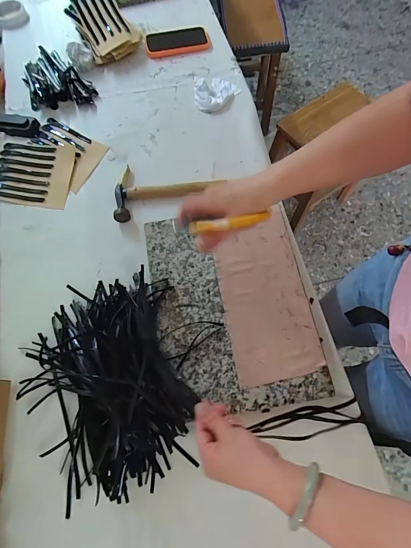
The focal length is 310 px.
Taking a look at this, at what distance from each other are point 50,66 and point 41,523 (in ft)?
3.148

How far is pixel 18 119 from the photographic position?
74.4cm

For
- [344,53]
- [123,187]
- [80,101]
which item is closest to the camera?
[123,187]

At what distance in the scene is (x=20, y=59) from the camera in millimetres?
867

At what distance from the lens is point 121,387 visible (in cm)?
49.8

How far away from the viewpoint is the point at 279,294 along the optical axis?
1.901 feet

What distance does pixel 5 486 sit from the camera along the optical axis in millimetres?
508

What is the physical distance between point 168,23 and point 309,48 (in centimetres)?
149.4

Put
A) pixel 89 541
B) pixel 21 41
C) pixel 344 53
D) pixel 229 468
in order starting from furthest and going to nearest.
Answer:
pixel 344 53 → pixel 21 41 → pixel 89 541 → pixel 229 468

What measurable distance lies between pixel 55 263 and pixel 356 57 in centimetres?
216.9

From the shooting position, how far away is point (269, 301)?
57.7 centimetres

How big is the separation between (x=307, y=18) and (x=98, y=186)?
2.226 meters

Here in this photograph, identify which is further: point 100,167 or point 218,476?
point 100,167

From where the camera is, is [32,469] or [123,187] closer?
[32,469]

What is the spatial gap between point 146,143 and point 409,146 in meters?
0.550

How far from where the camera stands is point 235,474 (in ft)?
1.168

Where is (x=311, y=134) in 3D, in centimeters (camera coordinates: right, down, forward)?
(36.2, -47.8, 107.4)

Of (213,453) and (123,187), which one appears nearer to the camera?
(213,453)

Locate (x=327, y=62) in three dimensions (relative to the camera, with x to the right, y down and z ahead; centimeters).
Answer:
(73.8, -128.1, 190.6)

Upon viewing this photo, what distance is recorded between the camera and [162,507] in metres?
0.503

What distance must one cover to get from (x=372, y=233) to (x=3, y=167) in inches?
56.49

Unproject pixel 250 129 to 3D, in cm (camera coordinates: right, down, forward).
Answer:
(10.9, -35.1, 76.4)

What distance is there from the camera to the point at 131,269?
0.633m
